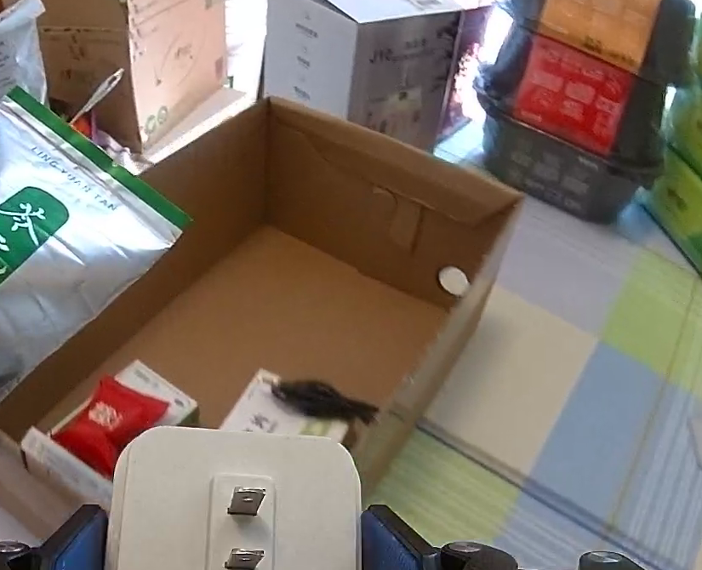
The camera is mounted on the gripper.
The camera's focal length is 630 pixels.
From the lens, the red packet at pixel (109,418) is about 0.33 metres away.
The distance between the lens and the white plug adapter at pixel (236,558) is 0.11 metres.
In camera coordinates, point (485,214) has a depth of 0.44 metres.
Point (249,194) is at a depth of 0.52 metres.
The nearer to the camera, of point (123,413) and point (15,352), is point (15,352).
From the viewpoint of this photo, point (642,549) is 0.38 metres away.
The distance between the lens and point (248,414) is 0.39 metres.
